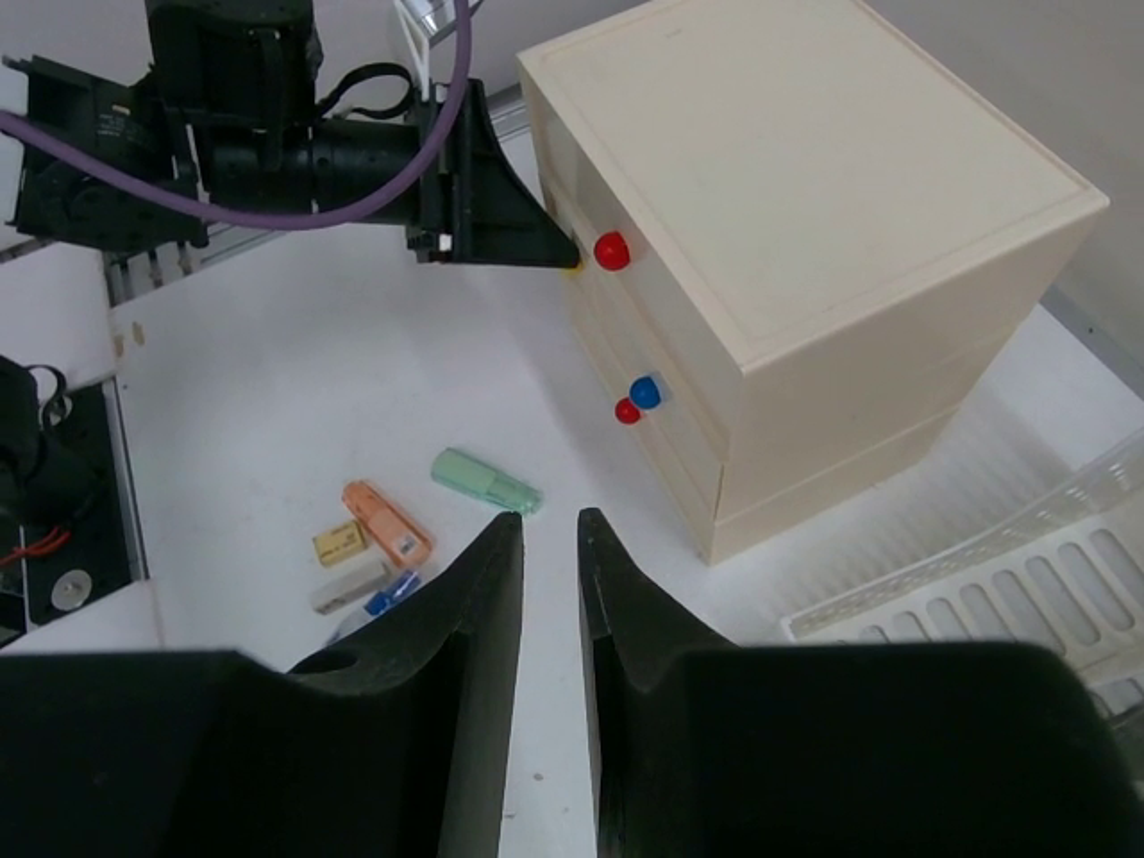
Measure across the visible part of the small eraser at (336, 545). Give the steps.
True size ~ 3.5 cm
Edge pixels: (316, 555), (362, 534)
Size in pixels = sqrt((362 - 316)**2 + (555 - 534)**2) = 51 px
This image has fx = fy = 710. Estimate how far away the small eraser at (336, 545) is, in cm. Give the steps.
Distance from the camera = focal length * true size / size in pixels = 710 * 3.5 / 51 = 48.7 cm
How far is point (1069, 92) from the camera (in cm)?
47.5
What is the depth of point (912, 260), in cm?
27.7
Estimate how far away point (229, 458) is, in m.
0.555
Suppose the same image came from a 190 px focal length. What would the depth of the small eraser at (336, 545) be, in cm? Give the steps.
Distance from the camera = focal length * true size / size in pixels = 190 * 3.5 / 51 = 13.0 cm
